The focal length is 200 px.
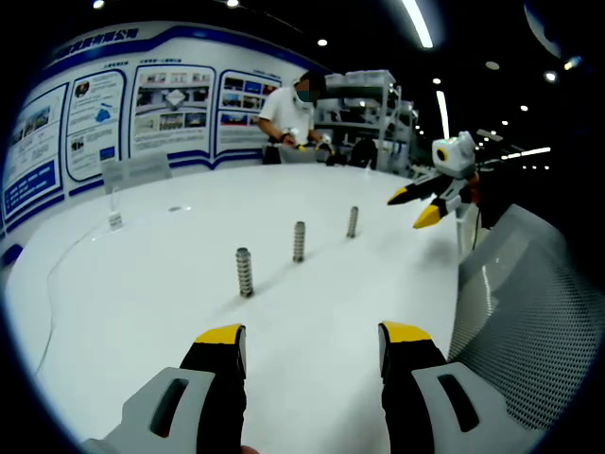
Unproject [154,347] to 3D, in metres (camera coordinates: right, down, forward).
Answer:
(-0.144, 0.108, 0.123)

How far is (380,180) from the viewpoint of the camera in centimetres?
114.3

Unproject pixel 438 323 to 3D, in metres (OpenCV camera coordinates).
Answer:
(0.154, 0.107, 0.183)

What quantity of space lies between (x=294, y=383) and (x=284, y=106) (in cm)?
164.4

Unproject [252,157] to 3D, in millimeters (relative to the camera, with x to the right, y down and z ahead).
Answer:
(-757, -1030, 2543)

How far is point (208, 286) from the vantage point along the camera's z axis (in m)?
0.217

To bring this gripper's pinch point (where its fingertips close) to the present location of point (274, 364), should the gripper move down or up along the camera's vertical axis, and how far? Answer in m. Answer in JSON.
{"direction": "down", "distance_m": 0.052}

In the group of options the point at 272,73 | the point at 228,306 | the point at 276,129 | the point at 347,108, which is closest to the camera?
the point at 228,306

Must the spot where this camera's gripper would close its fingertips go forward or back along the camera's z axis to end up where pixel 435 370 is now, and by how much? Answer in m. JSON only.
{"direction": "back", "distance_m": 0.064}

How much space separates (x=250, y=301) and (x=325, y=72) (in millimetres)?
4018

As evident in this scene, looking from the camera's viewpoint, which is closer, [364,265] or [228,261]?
[228,261]

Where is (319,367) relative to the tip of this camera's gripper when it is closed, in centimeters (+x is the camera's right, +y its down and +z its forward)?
(0.7, 5.5, 2.6)

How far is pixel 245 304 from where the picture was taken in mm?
202

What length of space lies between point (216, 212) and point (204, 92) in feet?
7.015

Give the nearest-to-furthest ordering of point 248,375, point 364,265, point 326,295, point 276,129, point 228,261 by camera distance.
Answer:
point 248,375
point 326,295
point 228,261
point 364,265
point 276,129

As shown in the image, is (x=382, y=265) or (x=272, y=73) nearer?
(x=382, y=265)

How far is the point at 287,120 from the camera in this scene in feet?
4.560

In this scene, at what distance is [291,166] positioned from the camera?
1.316 metres

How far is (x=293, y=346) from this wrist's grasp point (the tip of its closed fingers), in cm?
6.4

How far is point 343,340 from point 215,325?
0.413 feet

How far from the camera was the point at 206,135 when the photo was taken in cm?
189.8

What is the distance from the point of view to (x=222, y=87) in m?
1.738

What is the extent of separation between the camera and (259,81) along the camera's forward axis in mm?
2058

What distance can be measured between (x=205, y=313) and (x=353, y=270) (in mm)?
200

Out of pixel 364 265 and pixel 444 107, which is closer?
pixel 364 265

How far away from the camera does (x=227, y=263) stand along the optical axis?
0.869 ft

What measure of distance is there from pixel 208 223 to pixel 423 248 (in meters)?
0.443
